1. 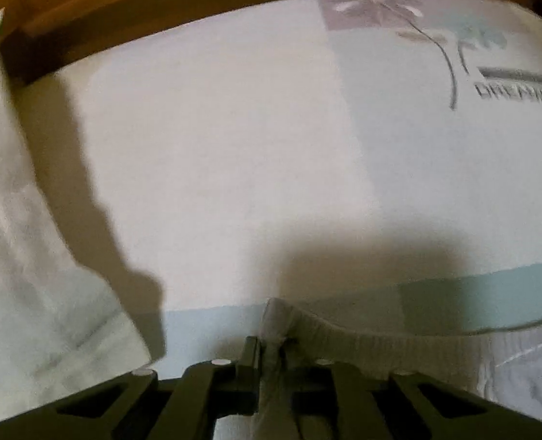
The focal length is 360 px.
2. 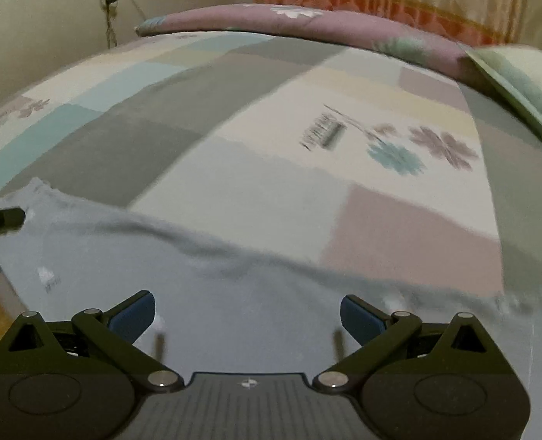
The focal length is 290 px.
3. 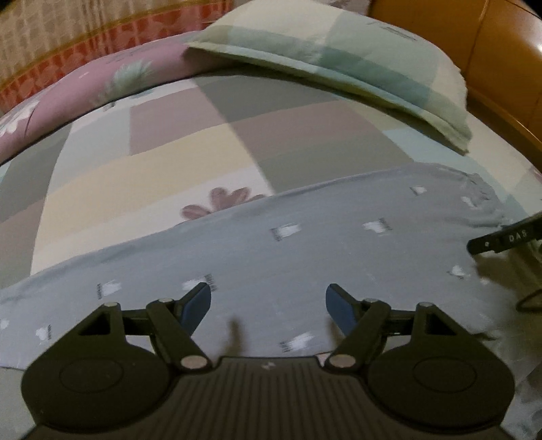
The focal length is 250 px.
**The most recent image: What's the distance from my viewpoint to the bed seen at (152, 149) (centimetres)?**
35.8 cm, roughly.

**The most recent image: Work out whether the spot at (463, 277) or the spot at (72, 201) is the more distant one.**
The spot at (72, 201), by depth.

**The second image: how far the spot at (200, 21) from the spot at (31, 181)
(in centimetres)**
The distance is about 95.1 cm.

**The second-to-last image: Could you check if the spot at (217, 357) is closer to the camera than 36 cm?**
Yes

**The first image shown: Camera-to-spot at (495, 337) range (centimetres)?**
It's about 14.6 cm away.

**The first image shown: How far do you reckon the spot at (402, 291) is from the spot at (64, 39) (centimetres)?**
approx 47.0 cm

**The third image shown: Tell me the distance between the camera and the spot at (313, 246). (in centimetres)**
Maybe 25.1 cm.

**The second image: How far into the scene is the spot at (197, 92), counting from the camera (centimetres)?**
It's roughly 42.8 cm from the lens.

